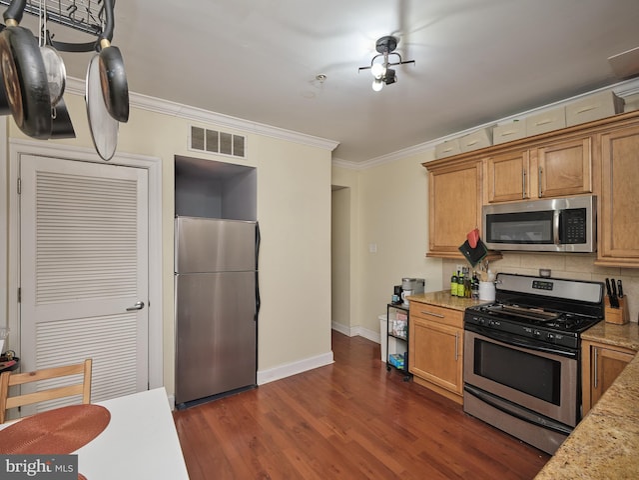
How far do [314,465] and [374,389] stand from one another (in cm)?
118

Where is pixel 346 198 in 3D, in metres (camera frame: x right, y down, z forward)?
(0.43, -0.65, 4.77)

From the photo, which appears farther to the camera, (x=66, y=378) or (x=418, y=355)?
(x=418, y=355)

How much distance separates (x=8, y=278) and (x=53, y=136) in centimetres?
172

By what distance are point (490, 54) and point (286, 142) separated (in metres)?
2.05

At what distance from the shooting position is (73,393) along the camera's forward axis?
5.01ft

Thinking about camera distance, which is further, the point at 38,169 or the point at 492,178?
the point at 492,178

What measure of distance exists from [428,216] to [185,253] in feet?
8.51

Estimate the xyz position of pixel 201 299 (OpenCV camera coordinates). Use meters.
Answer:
(-1.10, 0.55, 2.83)

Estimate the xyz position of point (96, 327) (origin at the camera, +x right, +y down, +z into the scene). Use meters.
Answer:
(-1.77, 0.69, 2.41)

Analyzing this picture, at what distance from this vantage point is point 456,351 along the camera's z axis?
8.92 feet

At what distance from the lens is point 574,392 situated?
2.00 meters

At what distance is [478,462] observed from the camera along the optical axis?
204 cm

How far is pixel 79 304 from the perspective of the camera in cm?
234

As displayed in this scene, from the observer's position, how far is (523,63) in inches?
81.7

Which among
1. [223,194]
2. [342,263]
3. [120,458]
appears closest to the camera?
[120,458]

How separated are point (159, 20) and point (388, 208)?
3.30 m

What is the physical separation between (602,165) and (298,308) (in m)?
2.93

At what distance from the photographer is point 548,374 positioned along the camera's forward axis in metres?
2.13

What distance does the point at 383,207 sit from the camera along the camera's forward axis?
14.3 feet

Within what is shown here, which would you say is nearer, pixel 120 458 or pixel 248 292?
pixel 120 458

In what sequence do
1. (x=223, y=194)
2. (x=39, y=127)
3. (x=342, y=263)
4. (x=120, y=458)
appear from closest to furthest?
1. (x=39, y=127)
2. (x=120, y=458)
3. (x=223, y=194)
4. (x=342, y=263)

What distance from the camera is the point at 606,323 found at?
2.23m
